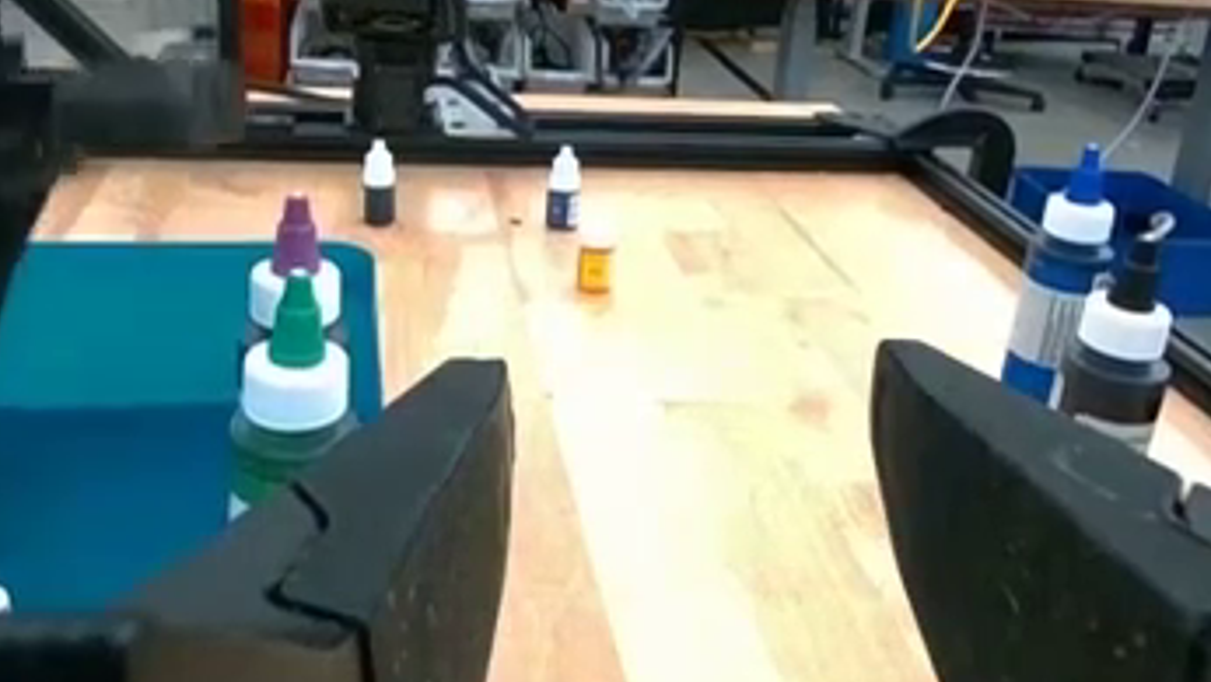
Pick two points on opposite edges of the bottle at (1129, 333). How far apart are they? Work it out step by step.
True size ≈ 2.8 cm
Endpoints: (1084, 318), (1167, 346)
Apparent size = √((1167 − 1084)² + (346 − 318)²) = 88 px
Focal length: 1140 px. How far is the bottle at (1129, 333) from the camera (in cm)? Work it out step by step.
Depth = focal length × true size / apparent size = 1140 × 2.8 / 88 = 36.3 cm
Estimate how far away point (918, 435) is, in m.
0.093
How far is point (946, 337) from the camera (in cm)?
57.0
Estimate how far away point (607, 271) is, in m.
0.598
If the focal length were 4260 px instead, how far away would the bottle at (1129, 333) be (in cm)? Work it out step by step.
Depth = focal length × true size / apparent size = 4260 × 2.8 / 88 = 135.5 cm
